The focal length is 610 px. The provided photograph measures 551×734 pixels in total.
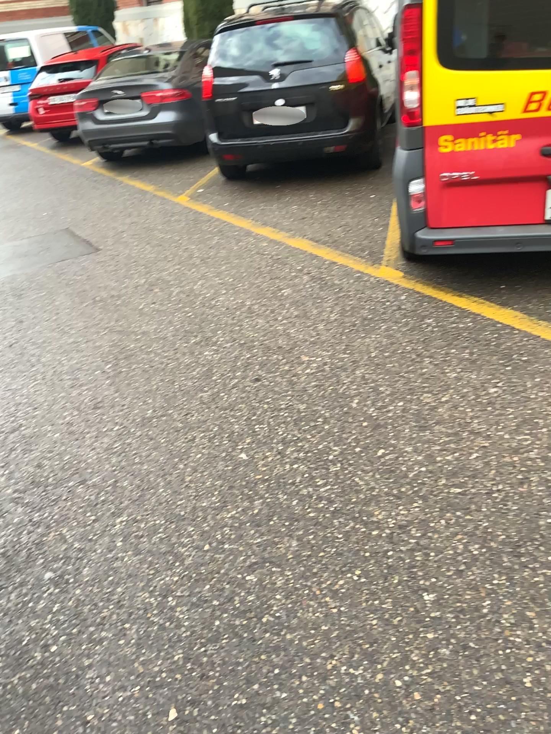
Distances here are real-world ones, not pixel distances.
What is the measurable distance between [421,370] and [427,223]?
0.93m

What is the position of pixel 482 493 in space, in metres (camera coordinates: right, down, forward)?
(0.72, 0.47, 2.11)

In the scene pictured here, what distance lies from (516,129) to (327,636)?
8.39ft

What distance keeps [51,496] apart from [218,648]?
1.01 metres

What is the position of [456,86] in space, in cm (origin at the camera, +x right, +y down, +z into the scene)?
(90, -135, 302)

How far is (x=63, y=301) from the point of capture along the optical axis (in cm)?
416

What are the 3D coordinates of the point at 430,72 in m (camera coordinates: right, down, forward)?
(0.77, -1.43, 3.02)

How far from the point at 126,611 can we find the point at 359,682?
0.73m

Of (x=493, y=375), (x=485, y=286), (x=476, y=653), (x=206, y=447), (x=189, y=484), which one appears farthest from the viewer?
(x=485, y=286)

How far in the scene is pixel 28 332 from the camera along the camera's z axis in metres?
3.78

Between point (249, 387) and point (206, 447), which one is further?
point (249, 387)

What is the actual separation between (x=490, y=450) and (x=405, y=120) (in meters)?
1.76

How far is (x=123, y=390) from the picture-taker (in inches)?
120

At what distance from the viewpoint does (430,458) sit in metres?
2.30

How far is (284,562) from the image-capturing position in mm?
1954

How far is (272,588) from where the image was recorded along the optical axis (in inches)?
73.6

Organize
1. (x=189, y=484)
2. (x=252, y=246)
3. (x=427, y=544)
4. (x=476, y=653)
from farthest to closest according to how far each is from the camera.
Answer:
(x=252, y=246), (x=189, y=484), (x=427, y=544), (x=476, y=653)

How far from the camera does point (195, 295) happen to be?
13.2 feet

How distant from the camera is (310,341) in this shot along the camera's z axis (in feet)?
10.7

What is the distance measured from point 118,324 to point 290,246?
153cm

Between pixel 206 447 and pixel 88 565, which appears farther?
pixel 206 447

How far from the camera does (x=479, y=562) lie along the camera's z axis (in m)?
1.85

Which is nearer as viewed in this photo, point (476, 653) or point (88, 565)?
point (476, 653)
